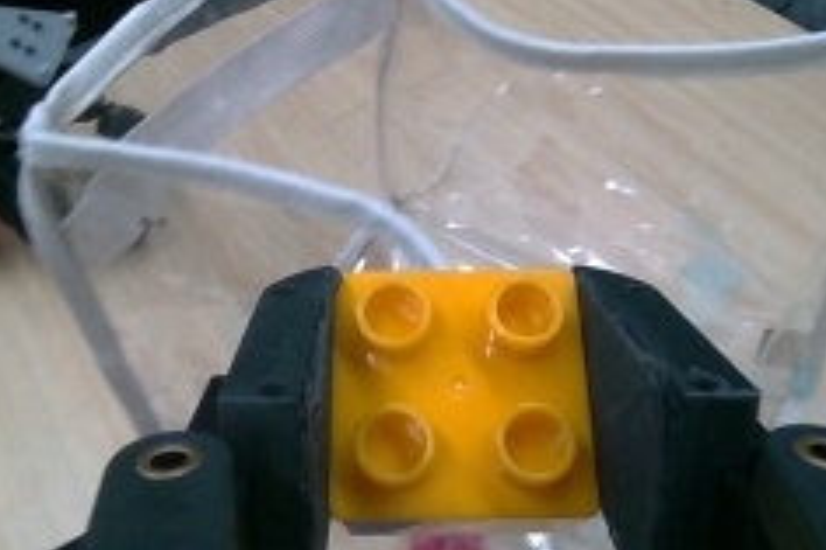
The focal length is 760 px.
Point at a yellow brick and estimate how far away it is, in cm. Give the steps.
Position in the image: (460, 425)
Edge pixels: (463, 271), (463, 516)
Size in pixels = 516 − 271 = 245 px
Actual size ≈ 3.4 cm
Depth = focal length × actual size / size in pixels = 760 × 3.4 / 245 = 10.5 cm
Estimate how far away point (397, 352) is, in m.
0.099
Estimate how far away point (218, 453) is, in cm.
6.9
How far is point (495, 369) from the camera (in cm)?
10.1
